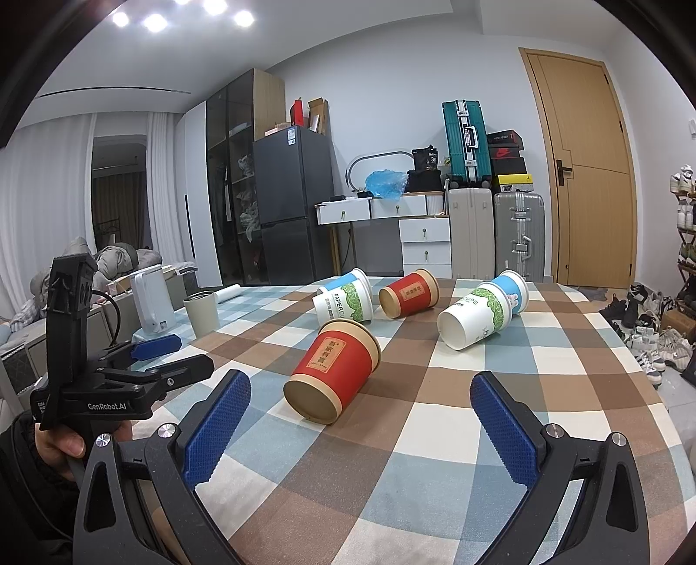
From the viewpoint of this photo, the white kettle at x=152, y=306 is 0.72 metres away.
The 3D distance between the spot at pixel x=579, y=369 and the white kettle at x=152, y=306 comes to 1.10 metres.
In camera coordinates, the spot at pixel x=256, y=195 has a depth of 2.30 metres.
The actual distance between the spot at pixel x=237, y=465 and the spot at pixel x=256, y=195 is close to 2.58 metres.
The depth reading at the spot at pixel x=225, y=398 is 0.08 metres.
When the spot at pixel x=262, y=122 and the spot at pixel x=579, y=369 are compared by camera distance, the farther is the spot at pixel x=262, y=122.
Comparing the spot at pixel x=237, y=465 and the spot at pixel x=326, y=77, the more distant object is the spot at pixel x=326, y=77.
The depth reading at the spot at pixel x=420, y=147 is 2.09 metres.
